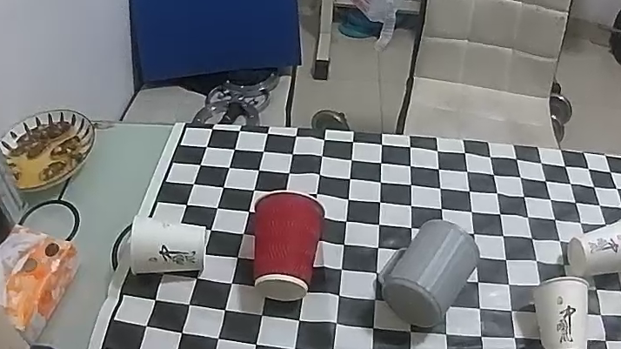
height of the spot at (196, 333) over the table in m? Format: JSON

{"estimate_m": 0.000}

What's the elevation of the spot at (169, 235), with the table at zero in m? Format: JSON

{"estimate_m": 0.060}

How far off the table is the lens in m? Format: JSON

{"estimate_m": 0.565}

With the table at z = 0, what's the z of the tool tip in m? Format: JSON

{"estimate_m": 0.444}

